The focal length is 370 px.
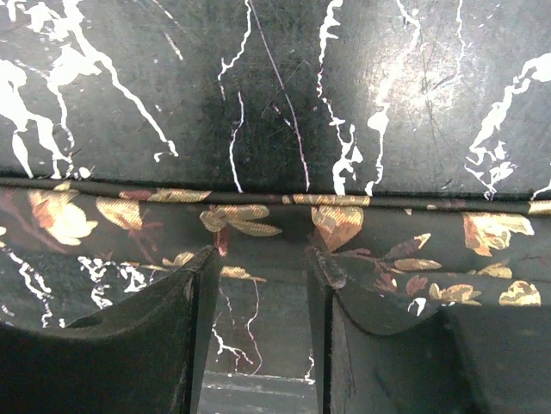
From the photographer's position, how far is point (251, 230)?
16.0 centimetres

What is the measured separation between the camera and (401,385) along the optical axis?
44 millimetres

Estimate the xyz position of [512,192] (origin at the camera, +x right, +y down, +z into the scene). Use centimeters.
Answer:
(9.6, -0.6, 14.8)

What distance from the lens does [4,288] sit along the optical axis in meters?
0.211

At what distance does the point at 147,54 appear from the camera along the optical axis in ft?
0.426

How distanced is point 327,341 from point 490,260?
4.23 inches

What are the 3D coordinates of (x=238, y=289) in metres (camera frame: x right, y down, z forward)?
(-0.019, 0.043, 0.195)

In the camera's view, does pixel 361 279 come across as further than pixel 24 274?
No

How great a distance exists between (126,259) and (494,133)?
16.4 cm

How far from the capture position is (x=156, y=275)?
0.193 meters

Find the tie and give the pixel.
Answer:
[396, 233]

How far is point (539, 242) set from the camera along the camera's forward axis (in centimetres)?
14.8

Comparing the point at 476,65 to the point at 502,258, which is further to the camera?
the point at 502,258

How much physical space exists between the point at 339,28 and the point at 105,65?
0.271ft

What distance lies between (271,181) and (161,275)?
8.3 cm

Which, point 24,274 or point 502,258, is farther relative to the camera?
point 24,274

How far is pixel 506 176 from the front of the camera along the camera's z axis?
5.67 inches

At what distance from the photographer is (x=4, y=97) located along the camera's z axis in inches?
5.66
